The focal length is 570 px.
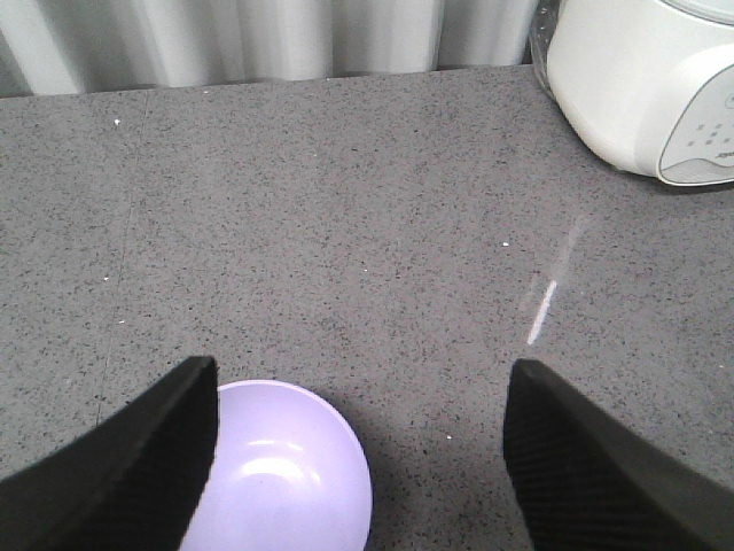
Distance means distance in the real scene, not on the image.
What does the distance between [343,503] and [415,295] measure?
0.18 meters

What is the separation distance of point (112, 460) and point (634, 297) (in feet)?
1.48

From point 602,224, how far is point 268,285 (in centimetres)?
29.2

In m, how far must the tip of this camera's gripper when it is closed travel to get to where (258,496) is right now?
0.26

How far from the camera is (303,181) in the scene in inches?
20.68

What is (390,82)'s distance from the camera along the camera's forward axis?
61.8cm

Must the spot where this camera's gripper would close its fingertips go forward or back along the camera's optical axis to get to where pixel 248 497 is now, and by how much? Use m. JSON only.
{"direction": "forward", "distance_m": 0.227}

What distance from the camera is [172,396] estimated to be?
0.10m

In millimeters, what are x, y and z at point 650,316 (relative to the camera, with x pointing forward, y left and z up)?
(446, -220, -45)

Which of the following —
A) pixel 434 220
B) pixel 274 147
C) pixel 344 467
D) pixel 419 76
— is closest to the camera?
pixel 344 467

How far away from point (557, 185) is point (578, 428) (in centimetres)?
47.1

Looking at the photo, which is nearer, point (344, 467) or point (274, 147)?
point (344, 467)

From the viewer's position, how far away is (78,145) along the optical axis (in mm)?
548

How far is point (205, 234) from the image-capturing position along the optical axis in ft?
1.59

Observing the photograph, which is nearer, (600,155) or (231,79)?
(600,155)

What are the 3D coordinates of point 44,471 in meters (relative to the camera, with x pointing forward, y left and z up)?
(0.074, 0.042, -0.028)

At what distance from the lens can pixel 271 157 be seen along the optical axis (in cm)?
54.3

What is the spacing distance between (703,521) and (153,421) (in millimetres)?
75

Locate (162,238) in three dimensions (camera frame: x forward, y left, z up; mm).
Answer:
(482, 173, 17)

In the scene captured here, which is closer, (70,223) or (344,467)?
(344,467)

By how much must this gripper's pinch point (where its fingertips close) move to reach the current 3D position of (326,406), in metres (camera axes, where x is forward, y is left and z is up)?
(0.213, 0.024, -0.057)

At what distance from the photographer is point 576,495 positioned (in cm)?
8.8

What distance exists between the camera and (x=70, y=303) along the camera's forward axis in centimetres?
44.4

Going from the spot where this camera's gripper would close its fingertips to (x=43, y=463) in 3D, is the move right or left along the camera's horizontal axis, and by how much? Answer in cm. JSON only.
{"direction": "left", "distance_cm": 4.3}

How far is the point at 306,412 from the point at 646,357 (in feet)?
0.84

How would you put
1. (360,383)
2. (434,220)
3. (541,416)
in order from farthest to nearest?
(434,220), (360,383), (541,416)

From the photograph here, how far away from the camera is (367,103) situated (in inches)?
23.40
